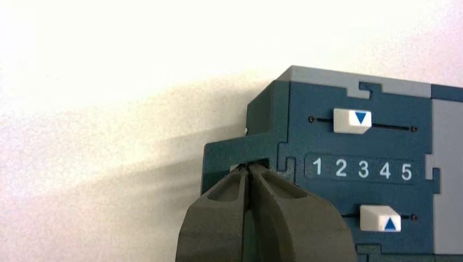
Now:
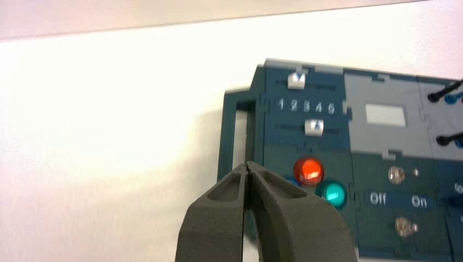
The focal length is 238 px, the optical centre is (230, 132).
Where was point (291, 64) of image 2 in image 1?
[338, 79]
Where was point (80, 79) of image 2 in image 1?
out of view
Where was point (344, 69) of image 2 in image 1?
[433, 86]
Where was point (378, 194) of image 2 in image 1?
out of view
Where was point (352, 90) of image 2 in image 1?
[444, 130]
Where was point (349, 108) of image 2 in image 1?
[436, 167]
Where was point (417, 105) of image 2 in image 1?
out of view
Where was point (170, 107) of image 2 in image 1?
[112, 131]
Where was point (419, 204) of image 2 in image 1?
out of view
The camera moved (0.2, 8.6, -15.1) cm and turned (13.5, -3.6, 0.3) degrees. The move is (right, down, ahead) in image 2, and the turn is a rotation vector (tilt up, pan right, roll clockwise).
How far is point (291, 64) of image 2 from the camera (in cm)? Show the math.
Match in image 1: (338, 79)
Lens distortion: small
Corrected for the turn = (338, 79) rotated by (-13.5, 3.6, -0.3) degrees = (354, 135)
Parallax in y = 135 − 64 = 71 px
Pixels from centre = 135 − 132 = 3 px
Depth = (focal length × move down − pixels from centre × move ahead) ÷ parallax = (238 × 8.6 − 3 × (-15.1)) ÷ 71 = (2046.8 − (-45.3)) ÷ 71 = 2092.1 ÷ 71 = 29.5 cm
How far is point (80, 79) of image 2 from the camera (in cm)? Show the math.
Match in image 1: out of view, so can't triangulate
Depth by eye ≈ 36.0 cm
